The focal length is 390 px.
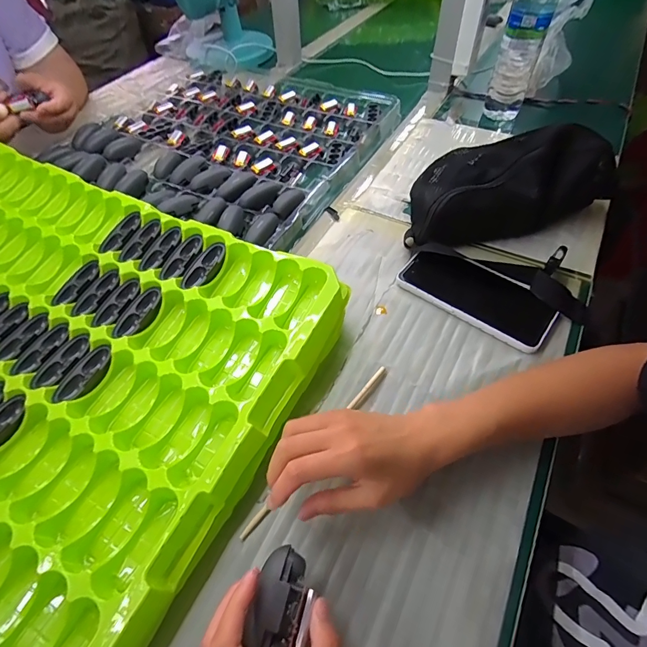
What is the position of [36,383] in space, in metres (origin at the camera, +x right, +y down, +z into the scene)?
(-0.273, 0.057, 0.370)

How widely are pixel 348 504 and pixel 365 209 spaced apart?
39.5 cm

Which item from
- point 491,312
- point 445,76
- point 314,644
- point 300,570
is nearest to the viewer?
point 314,644

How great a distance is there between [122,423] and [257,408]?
129 mm

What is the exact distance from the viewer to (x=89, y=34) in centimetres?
165.6

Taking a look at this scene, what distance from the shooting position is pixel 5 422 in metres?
0.347

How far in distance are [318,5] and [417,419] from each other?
49.83 inches

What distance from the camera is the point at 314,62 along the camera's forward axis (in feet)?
2.803

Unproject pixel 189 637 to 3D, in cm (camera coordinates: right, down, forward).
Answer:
(-9.9, 23.2, 28.8)

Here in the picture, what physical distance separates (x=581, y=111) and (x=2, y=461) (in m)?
0.933

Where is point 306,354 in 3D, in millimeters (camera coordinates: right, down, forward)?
(-15, 27, 341)

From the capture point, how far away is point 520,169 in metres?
0.463

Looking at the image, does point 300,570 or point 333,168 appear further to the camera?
point 333,168

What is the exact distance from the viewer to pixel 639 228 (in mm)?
1326

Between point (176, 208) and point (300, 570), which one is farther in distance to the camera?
point (176, 208)

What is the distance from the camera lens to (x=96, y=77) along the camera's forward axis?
70.52 inches

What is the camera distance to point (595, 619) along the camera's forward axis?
29.2cm

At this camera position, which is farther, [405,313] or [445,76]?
[445,76]

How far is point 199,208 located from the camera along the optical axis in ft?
1.781

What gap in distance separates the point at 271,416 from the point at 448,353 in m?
0.192

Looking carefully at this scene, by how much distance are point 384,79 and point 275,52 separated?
241 mm

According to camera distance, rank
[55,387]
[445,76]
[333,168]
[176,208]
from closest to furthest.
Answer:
[55,387]
[176,208]
[333,168]
[445,76]

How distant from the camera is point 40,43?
0.742 m
